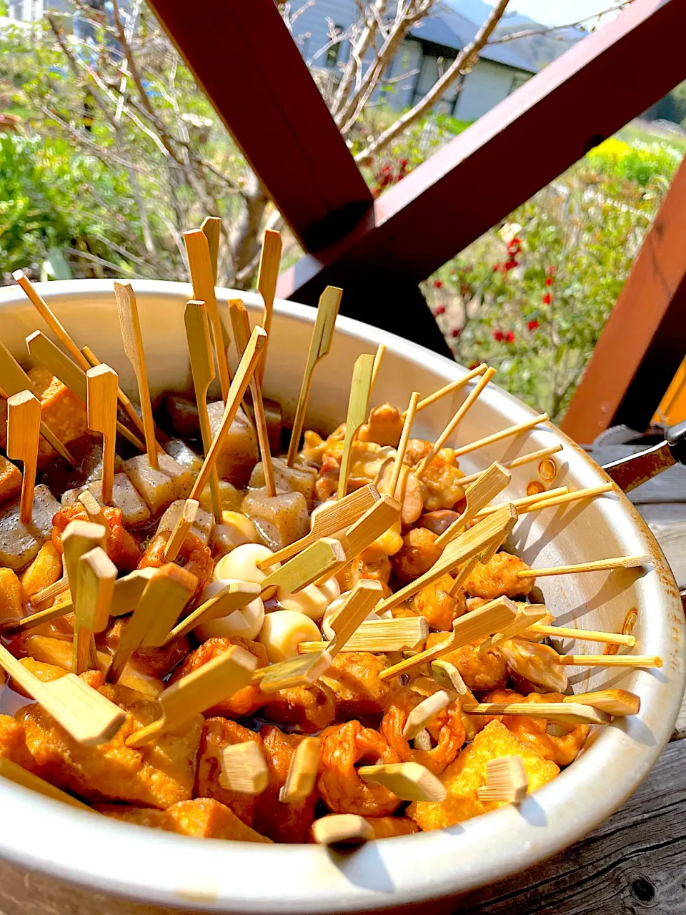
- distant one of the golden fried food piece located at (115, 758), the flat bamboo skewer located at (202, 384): the flat bamboo skewer
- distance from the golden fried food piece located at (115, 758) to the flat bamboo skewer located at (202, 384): 17.6 centimeters
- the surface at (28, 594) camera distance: 41.0 centimeters
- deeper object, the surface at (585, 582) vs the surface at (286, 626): the surface at (585, 582)
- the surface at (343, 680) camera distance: 40.3 centimeters
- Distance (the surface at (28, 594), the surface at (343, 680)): 15.6 centimeters
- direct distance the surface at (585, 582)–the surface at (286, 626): 17.6 centimeters
